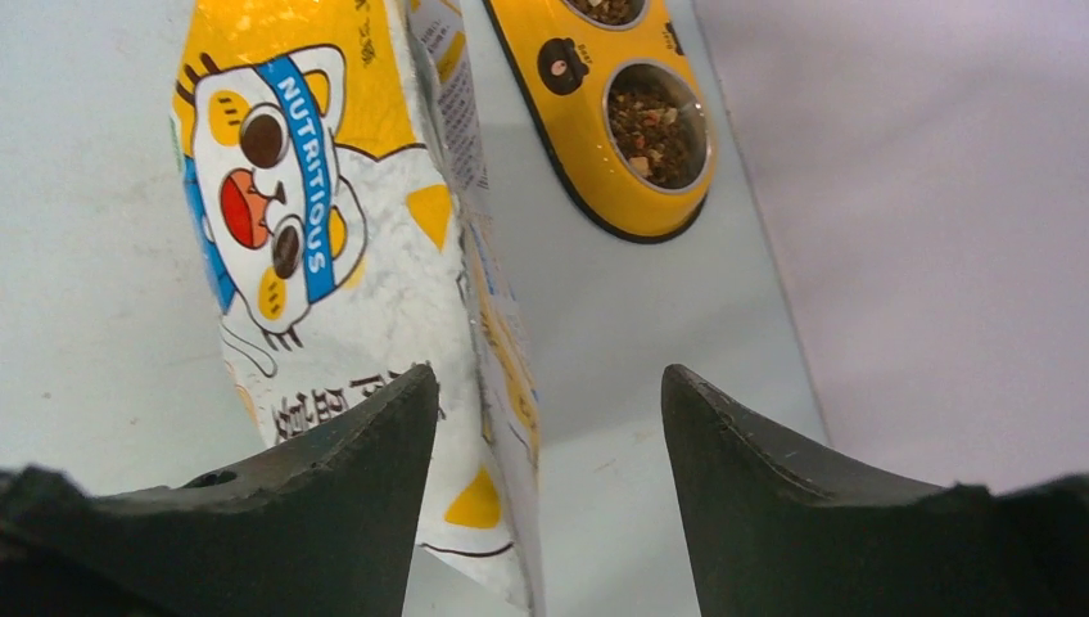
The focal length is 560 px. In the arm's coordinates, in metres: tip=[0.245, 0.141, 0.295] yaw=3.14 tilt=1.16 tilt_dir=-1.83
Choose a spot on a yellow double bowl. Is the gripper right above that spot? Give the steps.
Yellow double bowl: pixel (577, 57)
Going straight down, the gripper lands at: (491, 384)
Error right in the picture ≈ 0.173 m
Error up in the picture ≈ 0.316 m
Picture right, in the arm's axes = (cos(yaw), sin(yaw)) = (cos(3.14), sin(3.14)) = (-1.000, 0.002)
Picture up, in the arm's axes = (-sin(yaw), cos(yaw)) = (-0.002, -1.000)
Move = error right · picture right + error up · picture up = 0.173 · (-1.000, 0.002) + 0.316 · (-0.002, -1.000) = (-0.174, -0.316) m
Target = tip + move = (0.245, 0.141) + (-0.174, -0.316) = (0.071, -0.175) m
Length of the move = √((-0.174)² + (-0.316)²) = 0.361 m
Lined up (within 0.02 m)? 0.361 ≥ 0.02, so no
